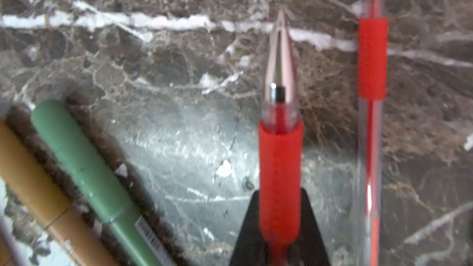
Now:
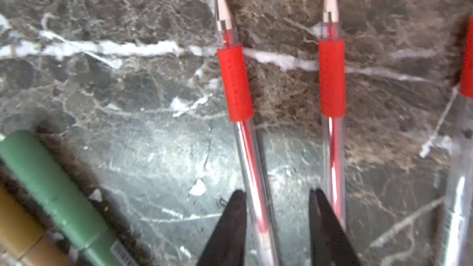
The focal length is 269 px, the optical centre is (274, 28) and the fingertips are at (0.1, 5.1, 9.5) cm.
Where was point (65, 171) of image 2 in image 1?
[92, 143]
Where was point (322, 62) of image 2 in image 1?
[362, 41]
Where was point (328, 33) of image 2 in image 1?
[371, 10]
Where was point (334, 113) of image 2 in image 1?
[374, 96]
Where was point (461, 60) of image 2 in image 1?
out of view
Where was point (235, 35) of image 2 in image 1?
[269, 11]
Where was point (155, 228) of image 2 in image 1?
[179, 208]
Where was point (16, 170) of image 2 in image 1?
[46, 139]
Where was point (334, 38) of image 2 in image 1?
[376, 16]
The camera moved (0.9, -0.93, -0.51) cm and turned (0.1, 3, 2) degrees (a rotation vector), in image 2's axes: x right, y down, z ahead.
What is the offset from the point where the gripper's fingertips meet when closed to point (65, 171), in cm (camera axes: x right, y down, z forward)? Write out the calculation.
Match in image 1: (92, 143)
Lens distortion: small, but non-square pixels can throw off triangulation
Depth ~ 12.9 cm
Right of the camera ~ -10.1 cm
Down from the camera ~ 6.4 cm
Offset = (right, down, depth) - fingertips = (-10.1, 6.4, 12.9) - (0.1, 5.1, 9.5) = (-10.2, 1.3, 3.4) cm
Is that point where the fingertips would close? no
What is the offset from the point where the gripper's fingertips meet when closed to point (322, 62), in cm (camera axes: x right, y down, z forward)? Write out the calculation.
Match in image 1: (362, 41)
Lens distortion: small
Without the rotation = (362, 41) rotated by (-0.1, -3, -2) degrees = (347, 38)
Shift in x = 347 - 322 = 25 px
Pixels from centre = 347 - 274 = 73 px
Depth = (focal length * move right - pixels from centre * move ahead) / shift = (269 * 0.9 - 73 * (-0.51)) / 25 = (242.1 - (-37.23)) / 25 = 279.33 / 25 = 11.2 cm
Right of the camera = (x - centre x) * depth / focal length = (322 - 274) * 11.2 / 269 = 2.0 cm
Down from the camera = (y - centre y) * depth / focal length = (62 - 28) * 11.2 / 269 = 1.4 cm
Offset = (right, down, depth) - fingertips = (2.0, 1.4, 11.2) - (0.1, 5.1, 9.5) = (1.9, -3.7, 1.7) cm
Is that point where the fingertips would close? no
